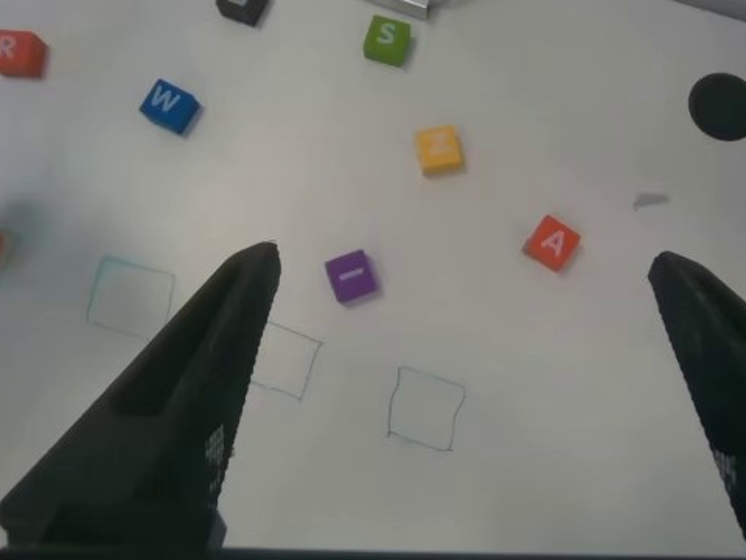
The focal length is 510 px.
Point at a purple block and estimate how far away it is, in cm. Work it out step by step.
Location: (352, 271)
Edge pixels: (343, 255), (359, 295)
Size in the image = √((359 - 343)² + (295 - 255)²) = 43 px
Real size ≈ 3.1 cm
Depth = focal length × real size / size in the image = 510 × 3.1 / 43 = 36.8 cm
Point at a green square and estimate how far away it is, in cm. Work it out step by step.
Location: (386, 45)
Edge pixels: (367, 35), (408, 46)
Size in the image = √((408 - 367)² + (46 - 35)²) = 42 px
Real size ≈ 3.2 cm
Depth = focal length × real size / size in the image = 510 × 3.2 / 42 = 38.9 cm
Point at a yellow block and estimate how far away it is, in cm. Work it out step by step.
Location: (437, 142)
Edge pixels: (435, 127), (443, 171)
Size in the image = √((443 - 435)² + (171 - 127)²) = 45 px
Real size ≈ 3.4 cm
Depth = focal length × real size / size in the image = 510 × 3.4 / 45 = 38.5 cm
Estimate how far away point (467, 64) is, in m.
0.40
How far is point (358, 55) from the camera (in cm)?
40.2
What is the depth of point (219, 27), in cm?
40.2
